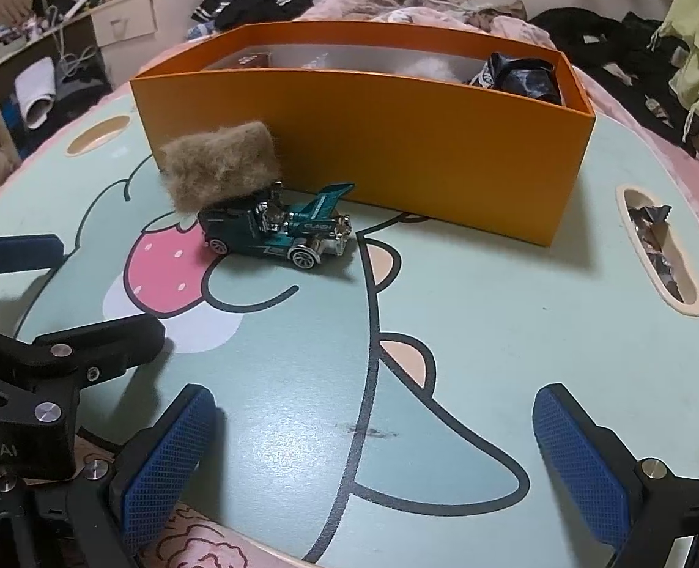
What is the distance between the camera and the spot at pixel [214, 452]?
about 10.7 cm

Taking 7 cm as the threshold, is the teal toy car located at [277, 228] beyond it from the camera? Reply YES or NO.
YES

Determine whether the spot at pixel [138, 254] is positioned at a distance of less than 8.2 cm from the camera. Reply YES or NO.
NO

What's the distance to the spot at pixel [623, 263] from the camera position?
about 14.9 cm

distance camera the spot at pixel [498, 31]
about 84.4 cm

